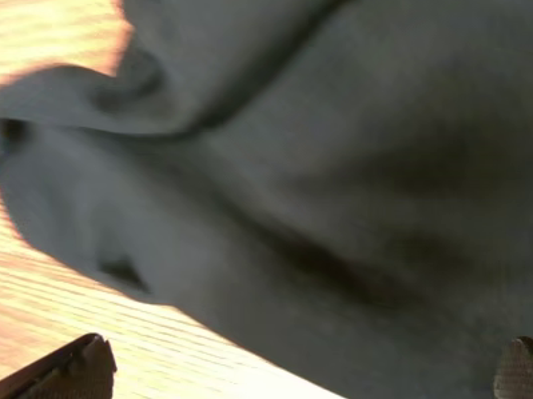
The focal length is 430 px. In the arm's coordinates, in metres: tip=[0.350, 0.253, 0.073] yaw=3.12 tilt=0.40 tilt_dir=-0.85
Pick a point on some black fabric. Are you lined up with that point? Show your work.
Black fabric: pixel (390, 163)
Going straight down, the gripper lands at: (362, 260)
Error right in the image ≈ 0.010 m
Error up in the image ≈ 0.039 m
Image right, in the arm's axes = (cos(yaw), sin(yaw)) = (cos(3.12), sin(3.12)) = (-1.000, 0.022)
Image up, in the arm's axes = (-sin(yaw), cos(yaw)) = (-0.022, -1.000)
Move = error right × image right + error up × image up = 0.010 × (-1.000, 0.022) + 0.039 × (-0.022, -1.000) = (-0.011, -0.039) m
Target = tip + move = (0.350, 0.253) + (-0.011, -0.039) = (0.339, 0.214) m
Length of the move = √((-0.011)² + (-0.039)²) = 0.041 m
Lined up (within 0.02 m)? 0.041 ≥ 0.02, so no
